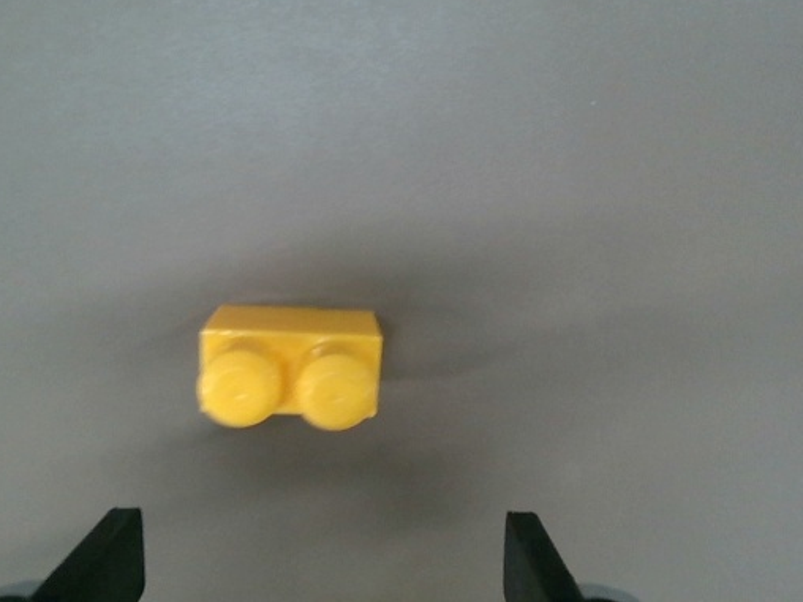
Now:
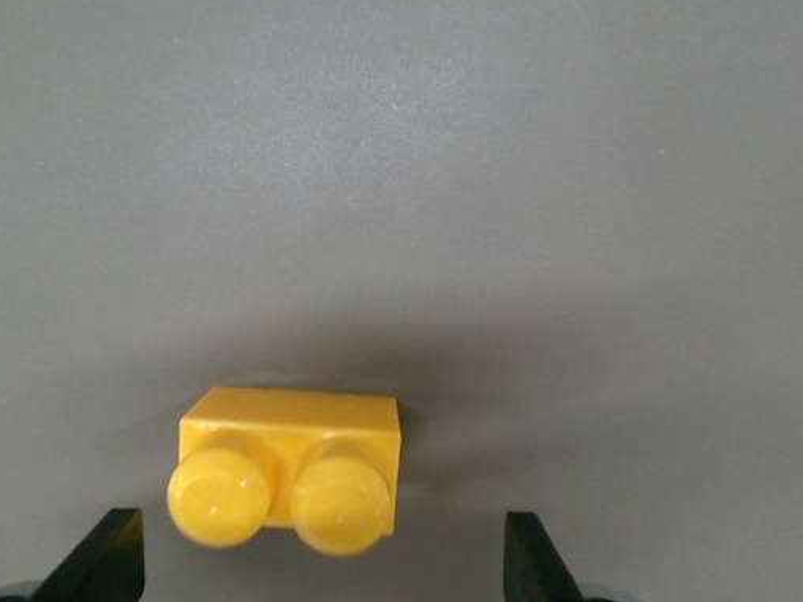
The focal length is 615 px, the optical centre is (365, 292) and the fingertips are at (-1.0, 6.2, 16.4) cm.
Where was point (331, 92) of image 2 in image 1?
[315, 50]
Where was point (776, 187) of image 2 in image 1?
[684, 134]
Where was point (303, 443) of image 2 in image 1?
[303, 346]
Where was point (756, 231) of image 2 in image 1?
[667, 171]
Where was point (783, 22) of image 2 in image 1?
out of view
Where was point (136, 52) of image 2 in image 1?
[140, 12]
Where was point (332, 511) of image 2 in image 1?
[329, 396]
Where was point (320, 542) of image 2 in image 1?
[320, 420]
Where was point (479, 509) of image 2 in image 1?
[444, 399]
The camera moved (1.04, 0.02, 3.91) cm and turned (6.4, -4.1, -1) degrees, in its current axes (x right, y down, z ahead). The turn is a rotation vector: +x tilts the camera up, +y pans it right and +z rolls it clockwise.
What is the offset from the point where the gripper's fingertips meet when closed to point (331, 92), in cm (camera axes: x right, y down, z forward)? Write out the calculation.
Match in image 1: (315, 50)
Lens distortion: small
Corrected for the turn = (315, 50) rotated by (-6.4, 4.1, 1) degrees = (364, 126)
Disparity in y = 126 - 92 = 34 px
Pixels from centre = 126 - 292 = -166 px
Depth = (focal length · move down - pixels from centre · move ahead) / disparity = (615 · 0.02 - (-166) · 3.91) / 34 = (12.3 - (-649.06)) / 34 = 661.36 / 34 = 19.5 cm
Right of the camera = (x - centre x) · depth / focal length = (331 - 365) · 19.5 / 615 = -1.1 cm
Down from the camera = (y - centre y) · depth / focal length = (92 - 292) · 19.5 / 615 = -6.3 cm
Offset = (right, down, depth) - fingertips = (-1.1, -6.3, 19.5) - (-1.0, 6.2, 16.4) = (-0.1, -12.5, 3.1) cm
Is that point where the fingertips would close? no
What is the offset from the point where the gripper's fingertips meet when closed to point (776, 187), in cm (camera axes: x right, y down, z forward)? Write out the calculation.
Match in image 1: (684, 134)
Lens distortion: small
Corrected for the turn = (684, 134) rotated by (-6.4, 4.1, 1) degrees = (736, 207)
Disparity in x = 736 - 776 = -40 px
Pixels from centre = 736 - 365 = 371 px
Depth = (focal length · move right - pixels from centre · move ahead) / disparity = (615 · 1.04 - 371 · 3.91) / (-40) = (639.6 - 1450.61) / (-40) = -811.01 / (-40) = 20.3 cm
Right of the camera ≈ 13.8 cm
Down from the camera ≈ -3.5 cm
Offset = (right, down, depth) - fingertips = (13.8, -3.5, 20.3) - (-1.0, 6.2, 16.4) = (14.8, -9.7, 3.9) cm
Is that point where the fingertips would close? no
